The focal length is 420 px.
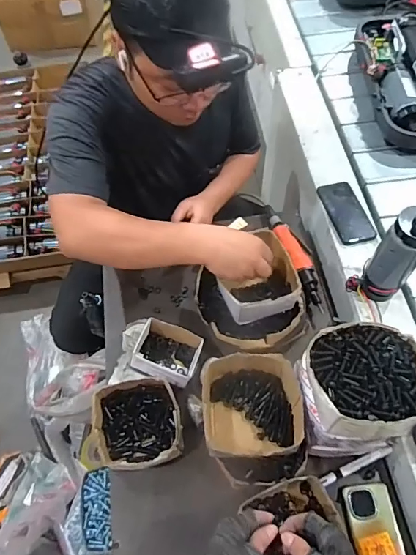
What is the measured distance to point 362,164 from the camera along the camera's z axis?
1016 mm

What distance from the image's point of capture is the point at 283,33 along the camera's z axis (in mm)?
1300

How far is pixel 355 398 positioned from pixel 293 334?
0.258 meters

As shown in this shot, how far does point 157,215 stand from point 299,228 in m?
0.341

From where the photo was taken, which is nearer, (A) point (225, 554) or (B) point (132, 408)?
(A) point (225, 554)

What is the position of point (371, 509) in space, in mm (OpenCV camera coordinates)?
(273, 386, 700)

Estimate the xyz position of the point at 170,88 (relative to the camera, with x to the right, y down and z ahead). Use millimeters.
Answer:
(-63, -315, 701)

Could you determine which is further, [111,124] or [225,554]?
[111,124]

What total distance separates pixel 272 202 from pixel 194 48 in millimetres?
841

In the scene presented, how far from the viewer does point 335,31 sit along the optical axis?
1.229 metres

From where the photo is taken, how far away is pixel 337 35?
3.977 feet

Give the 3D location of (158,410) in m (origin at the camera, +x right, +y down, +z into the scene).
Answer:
(-0.092, 0.247, 0.781)

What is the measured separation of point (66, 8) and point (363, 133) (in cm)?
199.3

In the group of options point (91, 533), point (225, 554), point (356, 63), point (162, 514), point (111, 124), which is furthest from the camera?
point (356, 63)

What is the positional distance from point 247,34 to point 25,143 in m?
1.057

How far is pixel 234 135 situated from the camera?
3.424 ft

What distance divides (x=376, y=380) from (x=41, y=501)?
3.483ft

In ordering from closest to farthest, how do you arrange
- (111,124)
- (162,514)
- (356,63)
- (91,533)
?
(162,514) < (111,124) < (91,533) < (356,63)

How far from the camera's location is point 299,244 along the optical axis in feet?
3.037

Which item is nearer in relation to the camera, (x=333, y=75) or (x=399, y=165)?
(x=399, y=165)

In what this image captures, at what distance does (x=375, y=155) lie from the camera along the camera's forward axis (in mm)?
1022

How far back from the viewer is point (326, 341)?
1.970 feet

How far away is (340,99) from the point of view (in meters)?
1.163
